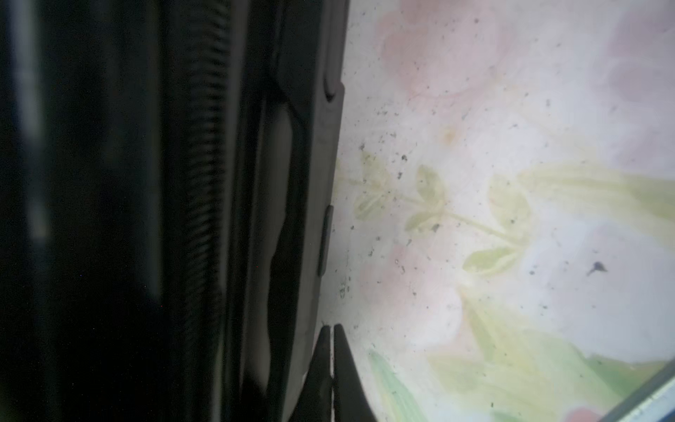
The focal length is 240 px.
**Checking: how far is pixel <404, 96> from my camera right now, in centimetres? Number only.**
13.7

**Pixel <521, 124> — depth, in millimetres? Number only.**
119

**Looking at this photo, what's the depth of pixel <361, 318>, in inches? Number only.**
6.3

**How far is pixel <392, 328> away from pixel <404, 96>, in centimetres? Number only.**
13.5

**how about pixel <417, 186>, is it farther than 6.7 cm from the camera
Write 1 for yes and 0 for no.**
1

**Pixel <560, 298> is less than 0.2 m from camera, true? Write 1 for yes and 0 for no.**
1

